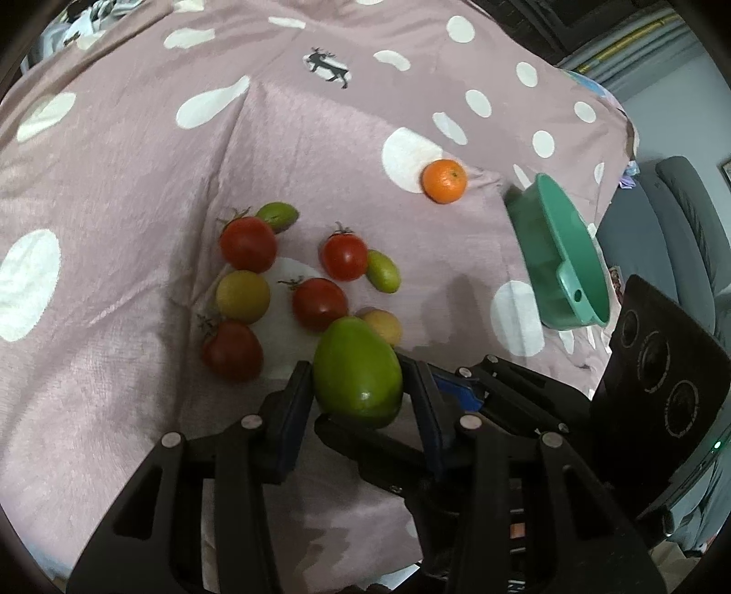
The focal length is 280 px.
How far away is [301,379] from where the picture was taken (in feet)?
0.336

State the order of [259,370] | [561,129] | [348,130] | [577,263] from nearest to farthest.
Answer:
[259,370]
[348,130]
[577,263]
[561,129]

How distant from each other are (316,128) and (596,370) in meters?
0.566

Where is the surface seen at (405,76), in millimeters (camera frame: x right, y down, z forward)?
(65, -371, 356)

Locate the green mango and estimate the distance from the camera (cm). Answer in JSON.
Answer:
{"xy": [356, 366], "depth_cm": 10.4}

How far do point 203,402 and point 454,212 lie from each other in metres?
0.263

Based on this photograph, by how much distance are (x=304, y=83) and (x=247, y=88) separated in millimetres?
89

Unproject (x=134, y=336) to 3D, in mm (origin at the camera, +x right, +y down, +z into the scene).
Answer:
(-92, 15, 82)

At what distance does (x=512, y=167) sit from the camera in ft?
1.428

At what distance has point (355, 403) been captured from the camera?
0.324 feet

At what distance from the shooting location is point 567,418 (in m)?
0.108

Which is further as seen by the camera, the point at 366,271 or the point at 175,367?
the point at 366,271

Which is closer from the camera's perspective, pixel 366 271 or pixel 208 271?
pixel 208 271

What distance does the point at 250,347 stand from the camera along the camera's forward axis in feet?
0.385

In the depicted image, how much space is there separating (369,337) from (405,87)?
41.0 centimetres

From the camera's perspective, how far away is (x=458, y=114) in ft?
1.285

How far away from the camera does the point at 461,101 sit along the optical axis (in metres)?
0.416

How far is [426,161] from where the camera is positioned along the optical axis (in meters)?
0.249
